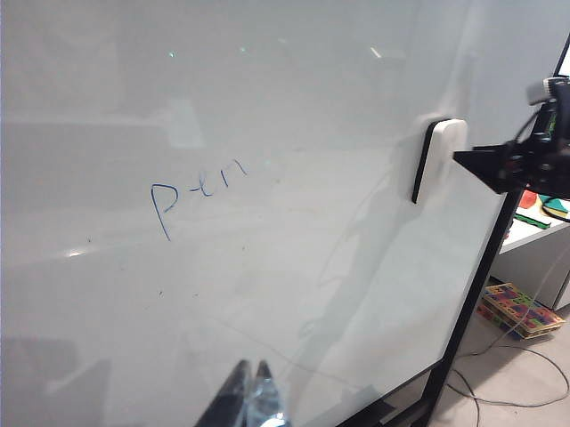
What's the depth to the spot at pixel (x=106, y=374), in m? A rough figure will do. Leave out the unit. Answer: 0.38
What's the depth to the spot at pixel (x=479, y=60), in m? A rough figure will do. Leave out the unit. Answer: 0.54
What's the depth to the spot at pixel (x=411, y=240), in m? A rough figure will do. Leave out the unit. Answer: 0.63
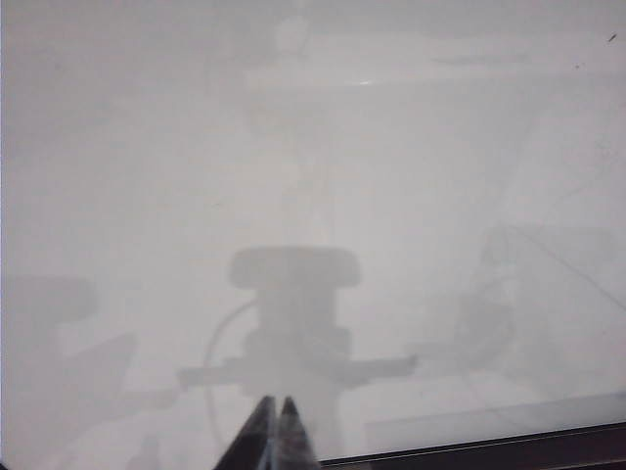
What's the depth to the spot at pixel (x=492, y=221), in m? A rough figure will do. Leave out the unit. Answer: 0.39
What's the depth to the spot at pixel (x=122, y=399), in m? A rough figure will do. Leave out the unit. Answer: 0.40
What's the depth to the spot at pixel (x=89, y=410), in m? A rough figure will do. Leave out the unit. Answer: 0.40
